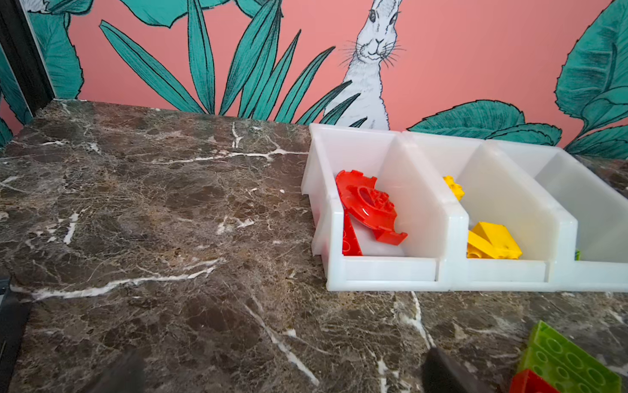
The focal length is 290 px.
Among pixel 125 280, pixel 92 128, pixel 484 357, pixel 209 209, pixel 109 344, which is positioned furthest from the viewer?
pixel 92 128

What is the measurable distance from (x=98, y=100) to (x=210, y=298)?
0.418 m

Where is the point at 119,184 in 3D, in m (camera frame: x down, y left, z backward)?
(-0.013, 0.232, -0.319)

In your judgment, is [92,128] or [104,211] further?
[92,128]

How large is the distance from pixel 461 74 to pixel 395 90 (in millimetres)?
115

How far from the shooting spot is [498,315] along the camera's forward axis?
0.316m

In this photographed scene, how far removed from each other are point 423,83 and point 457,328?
1.319ft

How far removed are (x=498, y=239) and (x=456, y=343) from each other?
0.416ft

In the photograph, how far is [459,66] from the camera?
0.540 m

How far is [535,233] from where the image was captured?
0.336m

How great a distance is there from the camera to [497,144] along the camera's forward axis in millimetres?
412

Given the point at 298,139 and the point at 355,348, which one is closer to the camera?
the point at 355,348

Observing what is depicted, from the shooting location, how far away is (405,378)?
24.8cm

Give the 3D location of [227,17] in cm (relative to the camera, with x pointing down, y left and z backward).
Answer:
(-25.1, 13.2, -42.5)

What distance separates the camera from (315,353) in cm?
24.3

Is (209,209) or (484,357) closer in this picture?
(484,357)

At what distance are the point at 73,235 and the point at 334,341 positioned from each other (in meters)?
0.268

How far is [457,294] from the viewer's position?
32.3 centimetres

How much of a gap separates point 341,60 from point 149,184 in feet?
1.165

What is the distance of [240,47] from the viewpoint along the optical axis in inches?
17.78

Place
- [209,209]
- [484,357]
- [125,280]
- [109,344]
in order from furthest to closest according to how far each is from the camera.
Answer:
[209,209]
[484,357]
[125,280]
[109,344]

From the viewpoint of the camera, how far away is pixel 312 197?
353 mm

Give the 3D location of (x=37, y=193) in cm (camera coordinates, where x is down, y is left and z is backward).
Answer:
(-0.3, 30.3, -28.2)
